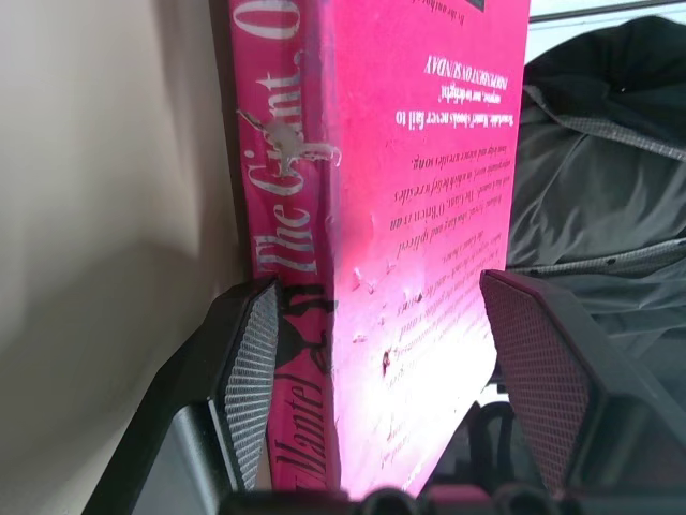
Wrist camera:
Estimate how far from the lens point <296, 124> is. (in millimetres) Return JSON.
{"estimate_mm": 84}
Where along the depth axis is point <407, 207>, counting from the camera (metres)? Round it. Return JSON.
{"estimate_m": 0.12}
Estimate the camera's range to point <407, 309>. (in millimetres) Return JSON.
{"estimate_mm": 131}
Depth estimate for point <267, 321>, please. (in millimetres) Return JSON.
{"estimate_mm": 92}
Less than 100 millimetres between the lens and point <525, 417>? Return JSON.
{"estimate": true}
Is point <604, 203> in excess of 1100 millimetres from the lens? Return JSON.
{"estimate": false}
